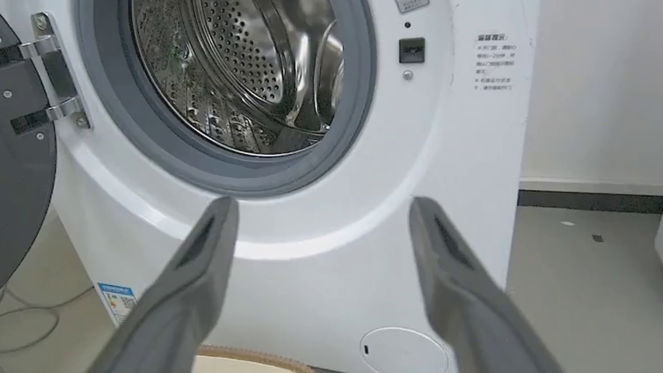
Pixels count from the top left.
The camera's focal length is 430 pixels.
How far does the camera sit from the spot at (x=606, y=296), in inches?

28.8 inches.

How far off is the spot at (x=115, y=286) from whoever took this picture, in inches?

26.1 inches.

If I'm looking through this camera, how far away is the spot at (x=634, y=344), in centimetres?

64.8 centimetres.

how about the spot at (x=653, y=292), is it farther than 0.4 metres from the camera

Yes.

